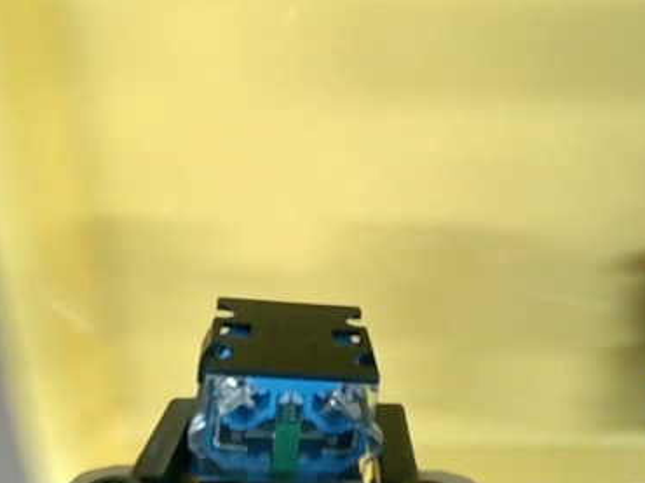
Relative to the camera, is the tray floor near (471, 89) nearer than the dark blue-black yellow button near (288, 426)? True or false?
false
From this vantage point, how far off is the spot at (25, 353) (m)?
0.227 metres
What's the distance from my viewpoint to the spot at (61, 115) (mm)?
216 millimetres
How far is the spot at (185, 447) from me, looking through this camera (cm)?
14.3 centimetres
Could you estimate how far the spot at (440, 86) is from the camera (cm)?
20.8 centimetres
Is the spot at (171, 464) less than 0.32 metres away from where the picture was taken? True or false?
true
